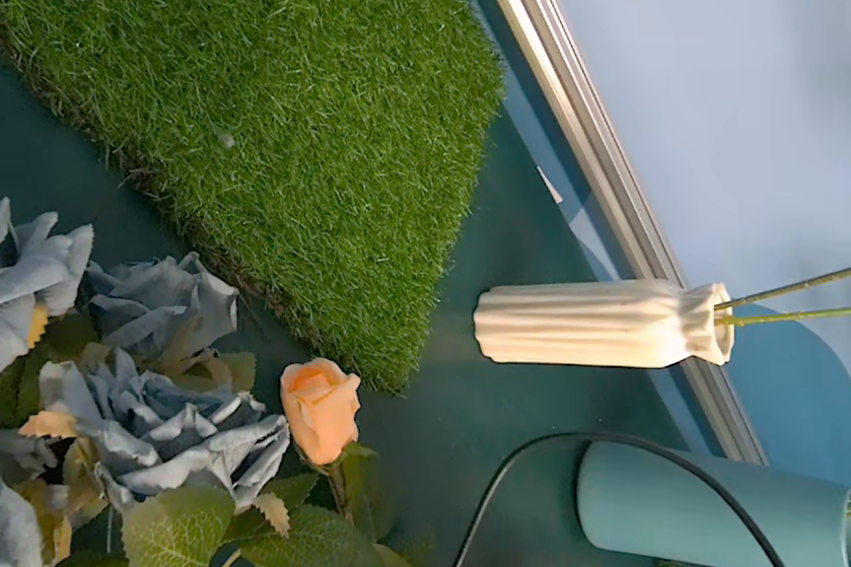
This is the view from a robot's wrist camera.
farther item, the blue vase at column 650, row 511 vs the white ribbed vase at column 644, row 322 - The blue vase
the white ribbed vase at column 644, row 322 tip-to-tip length - 169 mm
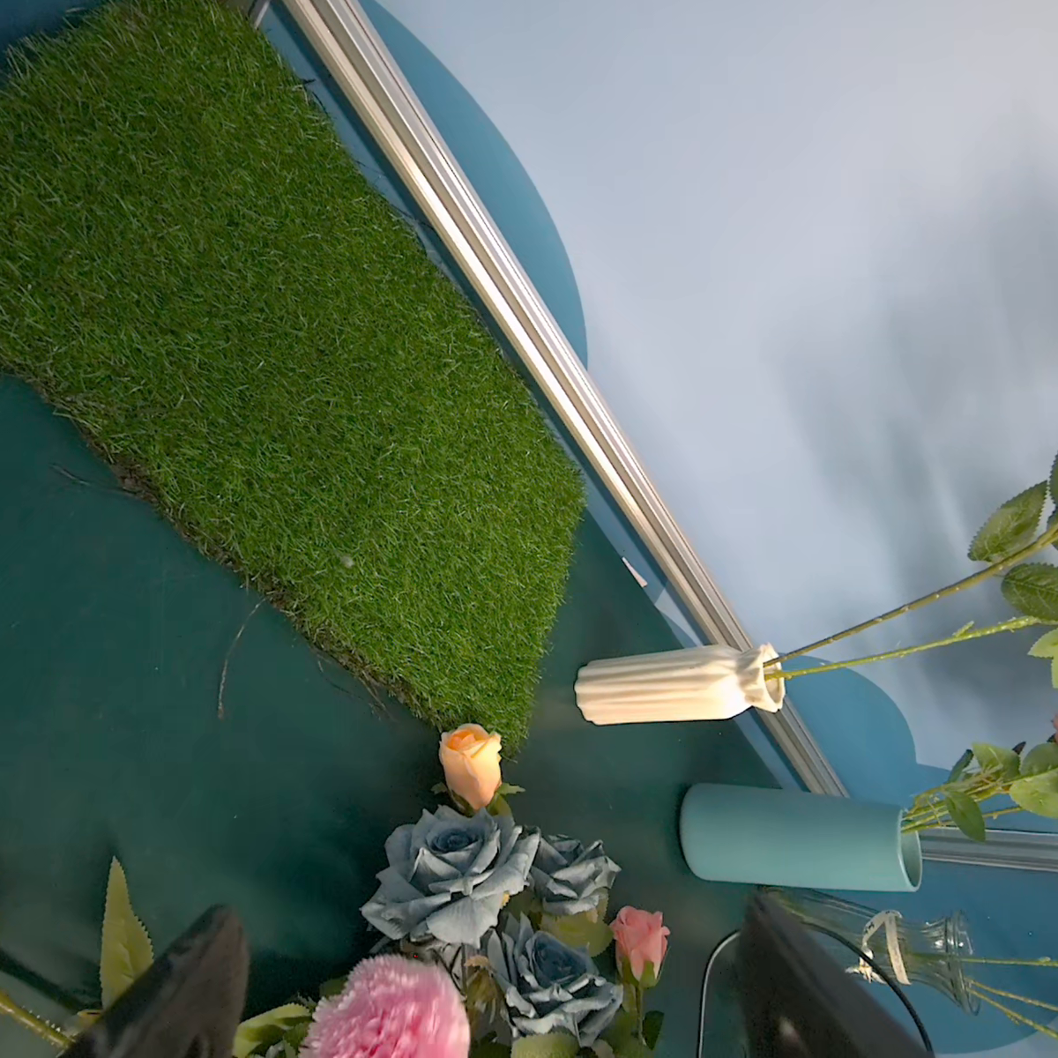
farther item, the white ribbed vase at column 705, row 681 vs the blue vase at column 793, row 839 - The blue vase
